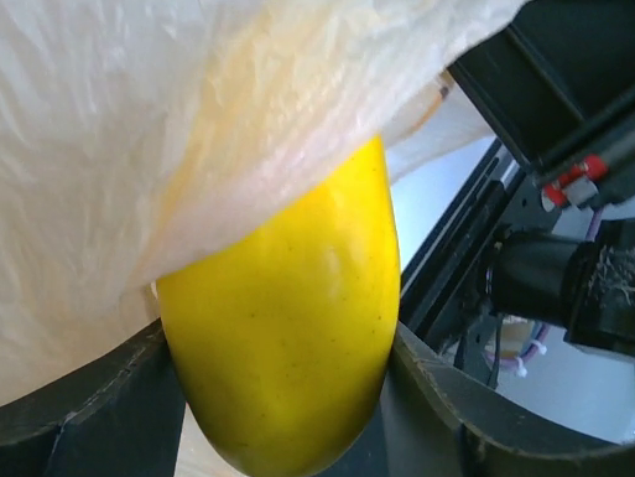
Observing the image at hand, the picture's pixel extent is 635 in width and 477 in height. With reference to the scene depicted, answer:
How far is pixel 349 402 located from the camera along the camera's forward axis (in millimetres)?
119

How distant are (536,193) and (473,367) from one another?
0.462 ft

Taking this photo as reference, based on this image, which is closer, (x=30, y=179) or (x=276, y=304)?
(x=276, y=304)

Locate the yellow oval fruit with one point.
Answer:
(287, 336)

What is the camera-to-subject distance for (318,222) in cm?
10.8

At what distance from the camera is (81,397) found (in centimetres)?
8.5

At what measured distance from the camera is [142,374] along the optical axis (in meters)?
0.10

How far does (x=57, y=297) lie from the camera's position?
0.649 ft

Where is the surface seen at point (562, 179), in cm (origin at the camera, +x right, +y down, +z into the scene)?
(8.3, -2.0, 18.5)

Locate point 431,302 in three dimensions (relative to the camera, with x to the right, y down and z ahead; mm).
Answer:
(76, 44, 361)

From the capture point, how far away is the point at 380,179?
120 mm

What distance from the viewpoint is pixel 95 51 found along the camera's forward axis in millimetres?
196

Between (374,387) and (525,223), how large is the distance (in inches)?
12.74

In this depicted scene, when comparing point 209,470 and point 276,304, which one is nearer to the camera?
point 276,304

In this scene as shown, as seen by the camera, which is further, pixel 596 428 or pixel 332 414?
pixel 596 428

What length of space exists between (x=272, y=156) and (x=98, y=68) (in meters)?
0.13

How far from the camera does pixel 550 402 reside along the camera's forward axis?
511 millimetres
